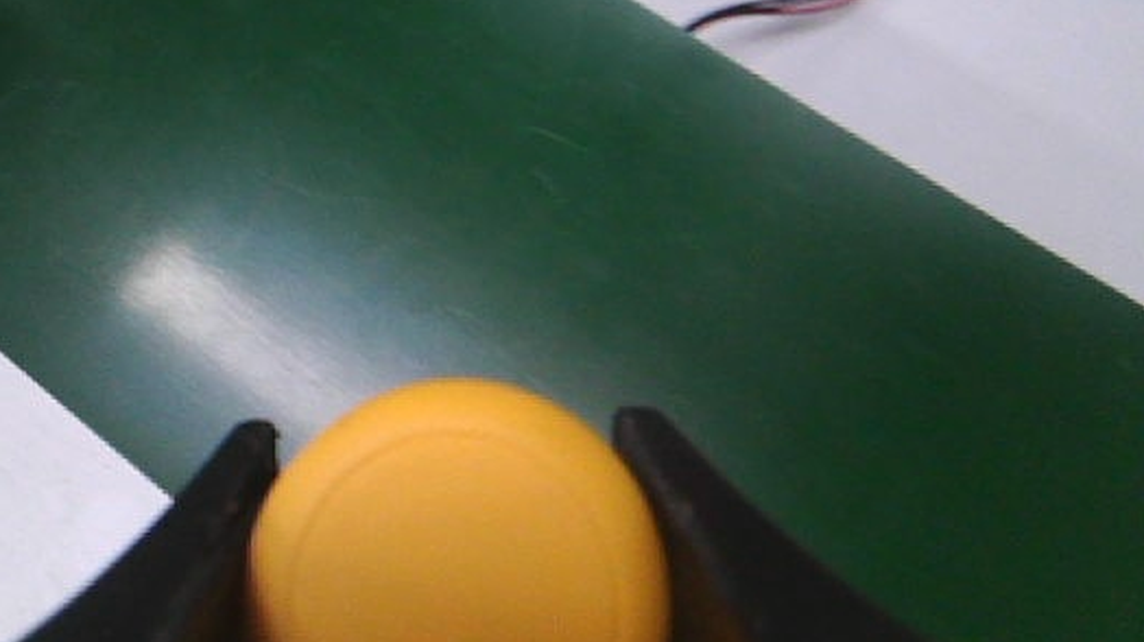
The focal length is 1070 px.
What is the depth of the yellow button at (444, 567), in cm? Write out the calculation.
Real size ≈ 3.5 cm
Edge pixels: (252, 567), (664, 567)
Apparent size = 664 - 252 = 412 px
Distance from the camera = focal length · real size / apparent size = 1070 · 3.5 / 412 = 9.1 cm
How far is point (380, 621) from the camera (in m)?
0.090
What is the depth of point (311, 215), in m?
0.234
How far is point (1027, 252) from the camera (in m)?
0.218
